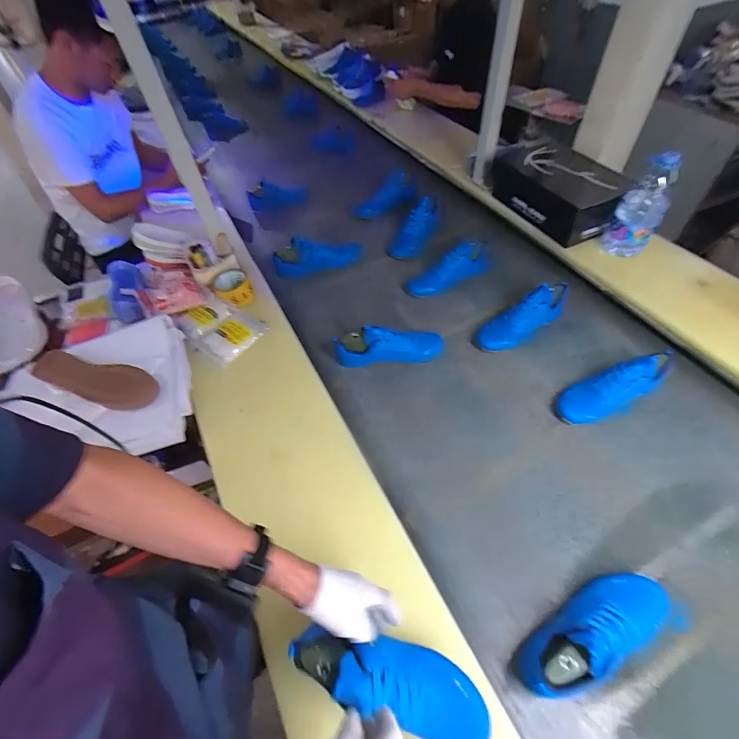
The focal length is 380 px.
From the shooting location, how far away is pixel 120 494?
36.5 centimetres

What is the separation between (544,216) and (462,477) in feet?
2.838

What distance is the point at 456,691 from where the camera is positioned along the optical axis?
1.583ft

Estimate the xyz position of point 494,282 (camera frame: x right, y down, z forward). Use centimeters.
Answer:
(35.7, -24.9, 109.6)

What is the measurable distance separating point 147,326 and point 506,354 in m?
0.858

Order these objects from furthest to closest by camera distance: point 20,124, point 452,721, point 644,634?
point 20,124
point 644,634
point 452,721

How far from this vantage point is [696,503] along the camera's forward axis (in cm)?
70.4

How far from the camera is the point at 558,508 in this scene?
0.699 meters

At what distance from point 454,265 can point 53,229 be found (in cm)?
149.8

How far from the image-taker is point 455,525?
70.0cm

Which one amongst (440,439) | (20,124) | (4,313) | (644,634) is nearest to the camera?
(644,634)

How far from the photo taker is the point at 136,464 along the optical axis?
0.390 metres

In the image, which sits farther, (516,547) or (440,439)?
(440,439)

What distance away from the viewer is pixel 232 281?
1.004m

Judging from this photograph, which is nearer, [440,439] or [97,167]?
[440,439]

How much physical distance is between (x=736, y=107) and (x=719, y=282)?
157.9 cm

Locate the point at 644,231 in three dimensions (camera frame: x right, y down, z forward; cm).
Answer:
(74.4, -37.1, 103.6)

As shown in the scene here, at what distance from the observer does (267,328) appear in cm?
92.3

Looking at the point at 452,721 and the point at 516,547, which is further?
the point at 516,547

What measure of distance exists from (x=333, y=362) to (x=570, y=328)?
2.058ft

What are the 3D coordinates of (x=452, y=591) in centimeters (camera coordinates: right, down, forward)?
(14.3, 37.9, 65.6)

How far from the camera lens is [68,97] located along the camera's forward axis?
1232 mm

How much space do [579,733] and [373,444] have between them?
1.717ft
